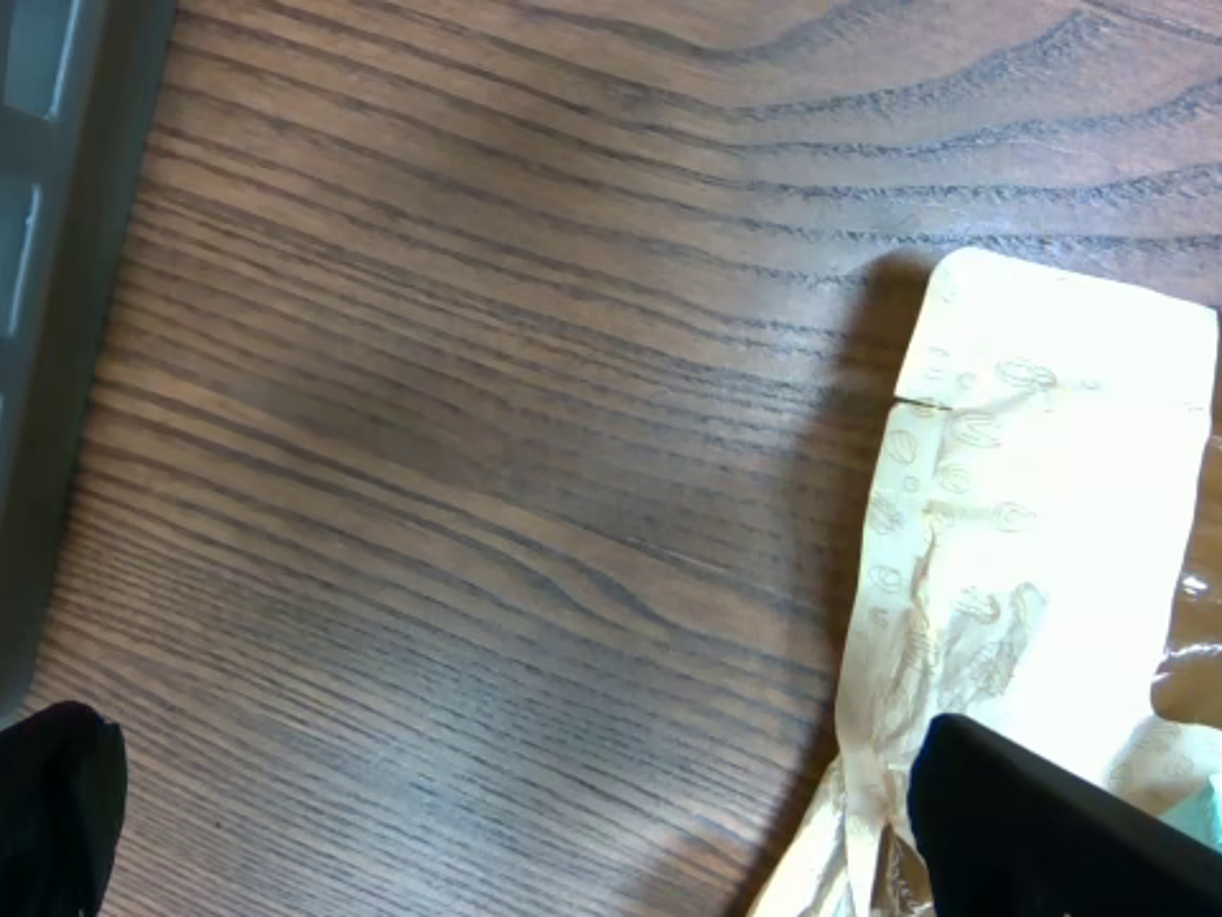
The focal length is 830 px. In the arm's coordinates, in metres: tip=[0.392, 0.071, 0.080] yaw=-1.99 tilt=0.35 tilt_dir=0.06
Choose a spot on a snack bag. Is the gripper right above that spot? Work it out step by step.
Snack bag: pixel (1088, 602)
Going straight down, the gripper lands at: (566, 562)
Error right in the picture ~ 0.082 m
Error up in the picture ~ 0.009 m (measured in the arm's xy plane; from this camera angle, the point appears below the landing spot)
Picture right, in the arm's axes = (cos(yaw), sin(yaw)) = (cos(-1.99), sin(-1.99)) = (-0.407, -0.913)
Picture up, in the arm's axes = (-sin(yaw), cos(yaw)) = (0.913, -0.407)
Move = error right * picture right + error up * picture up = 0.082 * (-0.407, -0.913) + 0.009 * (0.913, -0.407) = (-0.025, -0.079) m
Target = tip + move = (0.392, 0.071) + (-0.025, -0.079) = (0.367, -0.008) m
Length of the move = sqrt((-0.025)**2 + (-0.079)**2) = 0.083 m
Lined up (within 0.02 m)? 0.083 >= 0.02, so no
